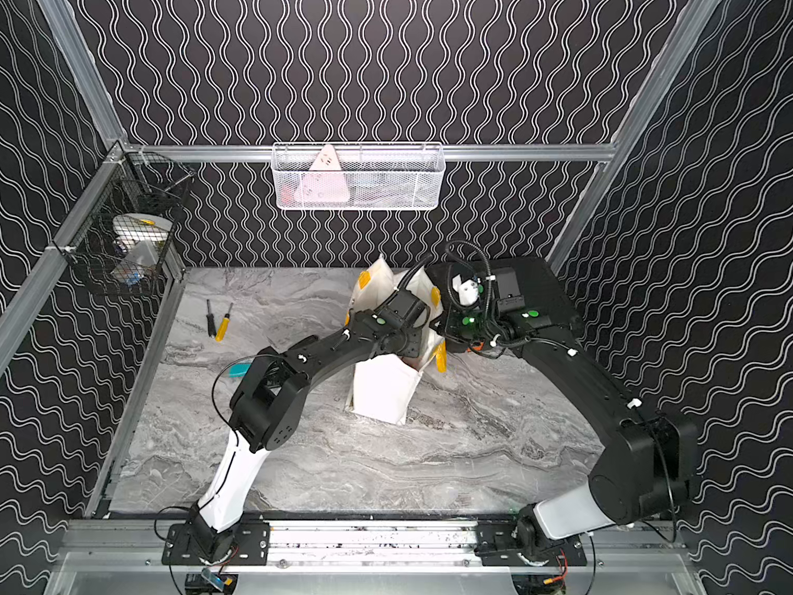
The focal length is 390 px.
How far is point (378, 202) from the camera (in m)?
0.921
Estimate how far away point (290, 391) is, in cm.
53.1
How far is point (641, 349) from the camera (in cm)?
87.0
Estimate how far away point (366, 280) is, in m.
0.905
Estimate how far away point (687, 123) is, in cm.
77.0
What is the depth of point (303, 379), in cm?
54.5
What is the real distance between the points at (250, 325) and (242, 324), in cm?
2.1
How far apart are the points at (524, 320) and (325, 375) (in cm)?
32.1
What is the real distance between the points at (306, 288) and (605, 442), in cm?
84.5
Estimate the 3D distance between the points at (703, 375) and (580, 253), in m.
0.509
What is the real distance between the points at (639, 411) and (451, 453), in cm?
47.6
